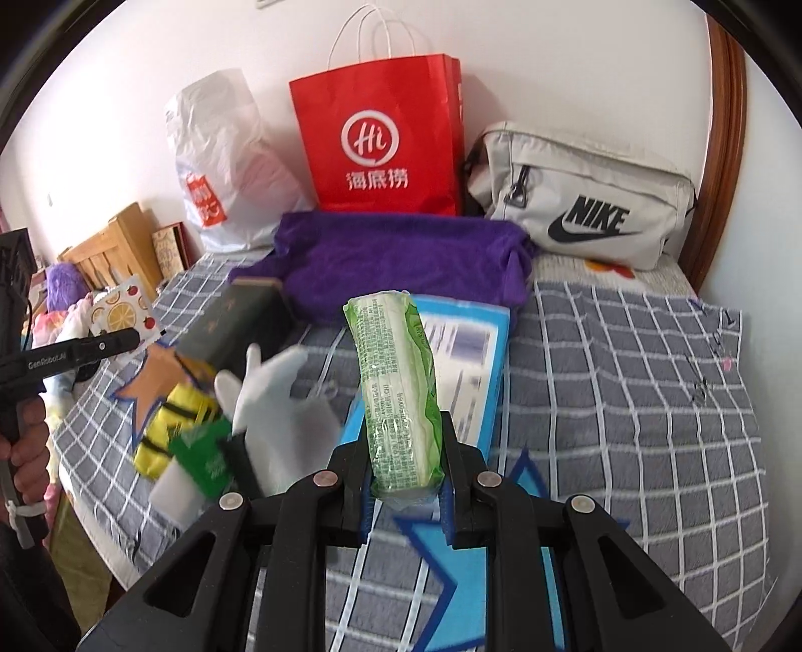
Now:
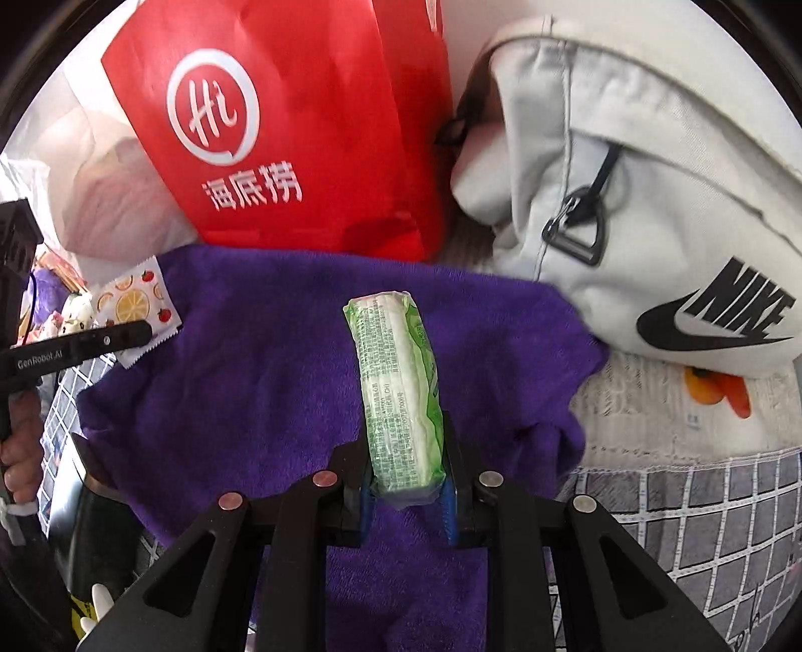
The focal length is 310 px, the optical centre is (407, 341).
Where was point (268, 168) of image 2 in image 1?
[393, 170]
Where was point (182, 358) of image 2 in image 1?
[317, 260]
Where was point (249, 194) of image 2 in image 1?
[377, 182]
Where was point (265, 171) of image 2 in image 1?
[391, 172]
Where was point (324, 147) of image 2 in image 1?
[423, 165]
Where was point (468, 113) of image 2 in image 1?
[472, 159]
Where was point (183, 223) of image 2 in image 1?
[307, 197]
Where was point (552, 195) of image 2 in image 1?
[507, 188]
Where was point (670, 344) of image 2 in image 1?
[566, 239]
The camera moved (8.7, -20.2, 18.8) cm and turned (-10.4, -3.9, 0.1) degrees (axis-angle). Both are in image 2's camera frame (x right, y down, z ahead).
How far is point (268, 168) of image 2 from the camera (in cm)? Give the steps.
In image 1: (393, 170)
Lens distortion: too large to triangulate
Estimated depth ≈ 15.0 cm
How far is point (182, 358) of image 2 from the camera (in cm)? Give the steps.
In image 1: (317, 260)
Lens distortion: too large to triangulate
Estimated depth ≈ 20.8 cm
